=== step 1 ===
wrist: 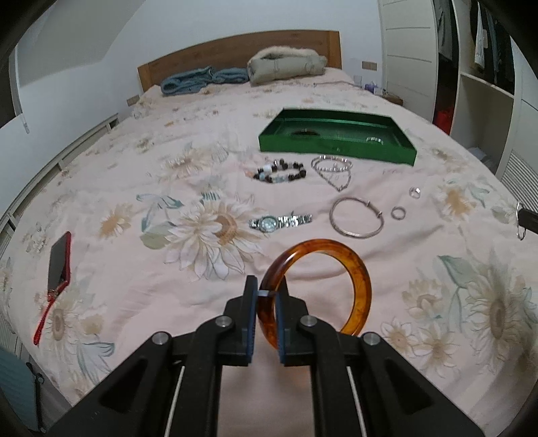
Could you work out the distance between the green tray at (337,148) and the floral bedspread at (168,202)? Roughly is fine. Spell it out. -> thirty centimetres
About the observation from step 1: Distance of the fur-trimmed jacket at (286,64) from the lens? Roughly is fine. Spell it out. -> one hundred five centimetres
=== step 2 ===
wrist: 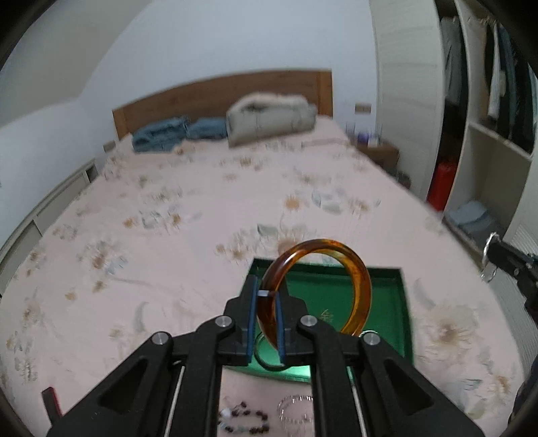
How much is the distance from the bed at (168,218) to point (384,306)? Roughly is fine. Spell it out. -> sixty-three centimetres
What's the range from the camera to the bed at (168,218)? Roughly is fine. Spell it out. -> sixty-one centimetres
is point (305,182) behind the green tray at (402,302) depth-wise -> yep
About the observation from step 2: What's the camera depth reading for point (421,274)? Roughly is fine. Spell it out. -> thirty-four centimetres
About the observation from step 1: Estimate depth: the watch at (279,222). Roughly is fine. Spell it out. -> twenty-four centimetres
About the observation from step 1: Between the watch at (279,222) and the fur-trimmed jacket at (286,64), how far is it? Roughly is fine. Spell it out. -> one hundred thirty-four centimetres
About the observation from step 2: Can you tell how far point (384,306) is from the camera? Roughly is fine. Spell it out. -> thirty-two centimetres
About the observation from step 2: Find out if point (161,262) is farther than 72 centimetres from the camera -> nope
